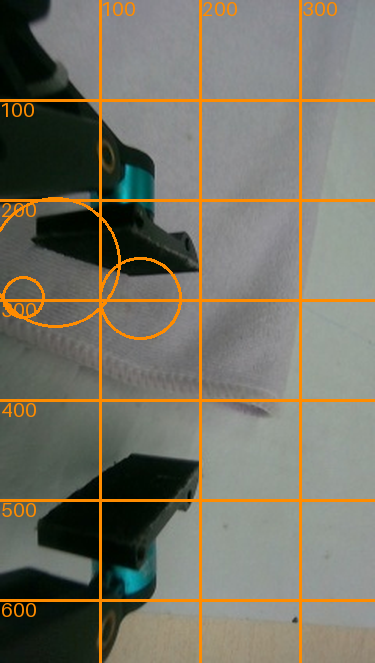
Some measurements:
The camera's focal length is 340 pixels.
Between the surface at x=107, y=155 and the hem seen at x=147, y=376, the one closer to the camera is the surface at x=107, y=155.
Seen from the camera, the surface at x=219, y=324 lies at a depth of 11.1 centimetres.
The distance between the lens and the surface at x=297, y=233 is 13.5 centimetres.
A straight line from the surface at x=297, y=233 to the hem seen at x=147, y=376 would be 8.3 centimetres long.
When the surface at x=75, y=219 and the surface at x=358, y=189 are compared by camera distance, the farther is the surface at x=358, y=189.
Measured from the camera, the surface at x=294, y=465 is 14.1 centimetres away.
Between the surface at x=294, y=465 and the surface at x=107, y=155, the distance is 13.2 centimetres.
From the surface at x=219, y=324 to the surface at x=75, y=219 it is 5.8 centimetres.
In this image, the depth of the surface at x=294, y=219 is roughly 13.8 centimetres.
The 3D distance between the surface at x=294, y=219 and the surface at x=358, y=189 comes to 7.7 centimetres.
